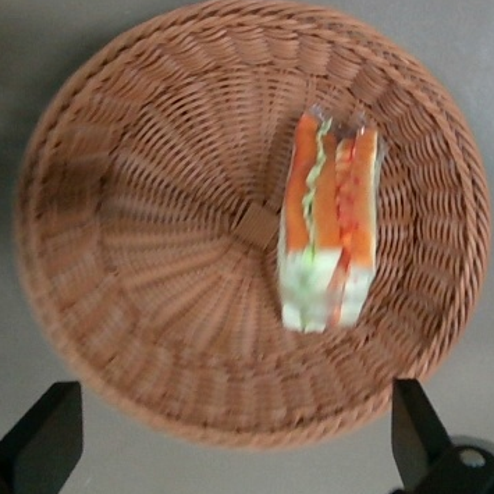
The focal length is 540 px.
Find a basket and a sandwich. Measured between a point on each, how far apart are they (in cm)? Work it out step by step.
Basket: at (142, 110), depth ~ 35.1 cm
Sandwich: at (327, 221), depth ~ 26.6 cm
Difference across the image ~ 13.5 cm
Depth difference = 35.1 - 26.6 = 8.5 cm
Straight-line distance = sqrt(difference across the image**2 + depth difference**2) = sqrt(13.5**2 + 8.5**2) = 16.0 cm
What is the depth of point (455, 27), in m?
0.362
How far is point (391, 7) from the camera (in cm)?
35.7
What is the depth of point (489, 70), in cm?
37.0
